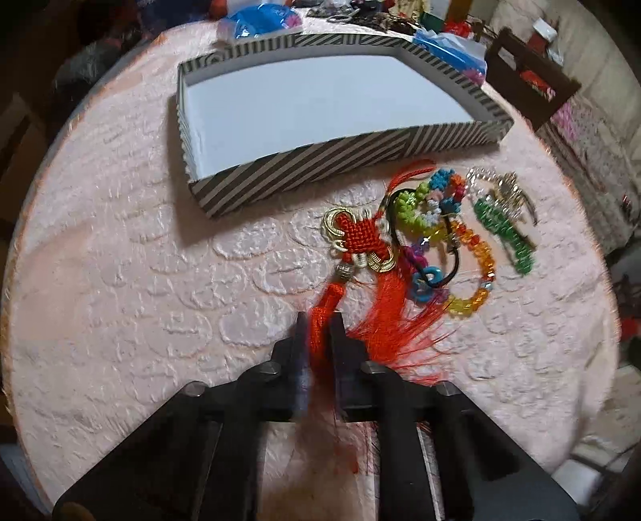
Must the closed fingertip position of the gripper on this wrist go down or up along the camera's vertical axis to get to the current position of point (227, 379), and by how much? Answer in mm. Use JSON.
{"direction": "down", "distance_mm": 27}

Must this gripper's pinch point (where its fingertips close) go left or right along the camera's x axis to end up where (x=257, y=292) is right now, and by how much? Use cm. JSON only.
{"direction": "left", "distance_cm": 3.3}

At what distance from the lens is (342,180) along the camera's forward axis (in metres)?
0.17

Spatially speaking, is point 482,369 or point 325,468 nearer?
point 325,468

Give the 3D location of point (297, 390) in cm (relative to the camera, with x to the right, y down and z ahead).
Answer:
(-0.7, 4.3, 7.6)

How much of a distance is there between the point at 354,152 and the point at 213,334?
0.14m

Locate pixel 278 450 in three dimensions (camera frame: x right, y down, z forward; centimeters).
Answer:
(-2.0, 9.9, 10.2)

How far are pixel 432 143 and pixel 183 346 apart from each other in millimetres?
228

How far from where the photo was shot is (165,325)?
4.79 inches

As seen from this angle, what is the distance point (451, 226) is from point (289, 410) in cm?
14.6

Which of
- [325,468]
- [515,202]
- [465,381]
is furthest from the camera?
[515,202]

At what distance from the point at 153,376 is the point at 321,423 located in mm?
99

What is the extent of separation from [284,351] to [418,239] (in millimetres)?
109

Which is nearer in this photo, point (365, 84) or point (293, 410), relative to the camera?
point (293, 410)

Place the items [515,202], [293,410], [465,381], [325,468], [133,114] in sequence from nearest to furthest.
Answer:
[293,410]
[325,468]
[465,381]
[515,202]
[133,114]

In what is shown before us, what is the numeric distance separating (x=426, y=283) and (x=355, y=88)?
0.22m

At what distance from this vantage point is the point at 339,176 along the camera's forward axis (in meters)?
0.17

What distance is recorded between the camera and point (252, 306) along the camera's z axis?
13.1 centimetres

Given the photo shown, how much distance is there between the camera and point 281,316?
0.426 feet

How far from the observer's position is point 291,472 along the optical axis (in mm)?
97

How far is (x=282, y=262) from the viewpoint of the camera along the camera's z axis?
14.1 centimetres

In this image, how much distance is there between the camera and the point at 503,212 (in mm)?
169

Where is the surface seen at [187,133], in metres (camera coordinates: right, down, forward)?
(-0.105, -0.104, 0.159)

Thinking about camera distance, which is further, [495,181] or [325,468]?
[495,181]

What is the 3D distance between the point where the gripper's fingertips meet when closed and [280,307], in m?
0.02

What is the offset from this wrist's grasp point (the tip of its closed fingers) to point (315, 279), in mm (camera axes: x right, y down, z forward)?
(0, -25, 8)

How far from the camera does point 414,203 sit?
0.16m
